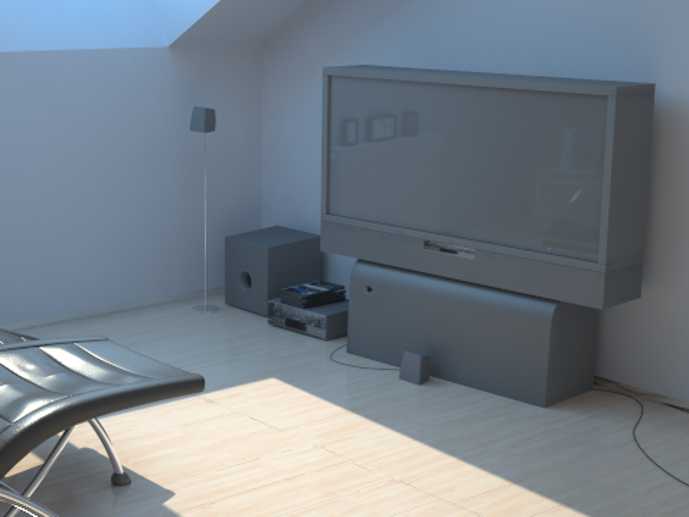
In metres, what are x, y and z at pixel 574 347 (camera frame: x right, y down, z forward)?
(1.05, 0.41, 5.89)

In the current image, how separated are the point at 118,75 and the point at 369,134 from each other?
5.25 feet

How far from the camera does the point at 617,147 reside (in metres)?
5.44

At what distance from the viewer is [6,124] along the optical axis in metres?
6.64

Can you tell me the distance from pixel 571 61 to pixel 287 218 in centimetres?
231

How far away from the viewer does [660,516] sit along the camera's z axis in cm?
464

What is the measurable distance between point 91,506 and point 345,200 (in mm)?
2452

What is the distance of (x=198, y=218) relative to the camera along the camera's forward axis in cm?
759

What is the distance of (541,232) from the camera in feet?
18.8

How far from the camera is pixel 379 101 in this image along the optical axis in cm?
627

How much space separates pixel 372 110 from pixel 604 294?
1.52 metres

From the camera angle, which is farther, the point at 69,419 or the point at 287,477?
the point at 287,477

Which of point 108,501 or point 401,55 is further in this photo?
point 401,55

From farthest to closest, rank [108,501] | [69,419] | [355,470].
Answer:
[355,470] > [108,501] > [69,419]

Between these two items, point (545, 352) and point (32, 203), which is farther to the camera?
point (32, 203)

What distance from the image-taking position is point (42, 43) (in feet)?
22.1

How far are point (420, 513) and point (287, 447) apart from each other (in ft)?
2.67

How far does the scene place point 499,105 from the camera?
5793 millimetres

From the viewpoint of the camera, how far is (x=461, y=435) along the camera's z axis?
5.41 m

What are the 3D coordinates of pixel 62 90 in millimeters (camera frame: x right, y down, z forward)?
(-1521, -911, 6833)

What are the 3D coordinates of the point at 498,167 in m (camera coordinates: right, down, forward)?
(0.69, -0.41, 5.85)

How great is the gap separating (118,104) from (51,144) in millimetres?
476

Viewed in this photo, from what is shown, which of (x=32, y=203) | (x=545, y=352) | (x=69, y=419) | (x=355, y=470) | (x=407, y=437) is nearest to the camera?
(x=69, y=419)
